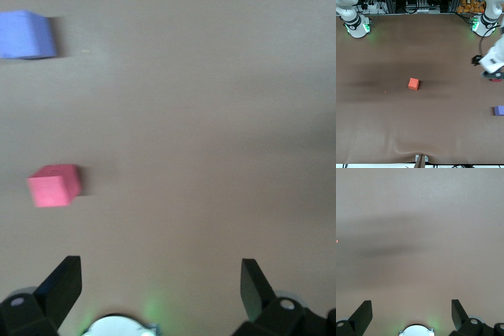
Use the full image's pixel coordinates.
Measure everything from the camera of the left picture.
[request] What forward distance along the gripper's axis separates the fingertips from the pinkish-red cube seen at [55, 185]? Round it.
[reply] around 0.31 meters
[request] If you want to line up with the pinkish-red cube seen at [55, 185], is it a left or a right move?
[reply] left
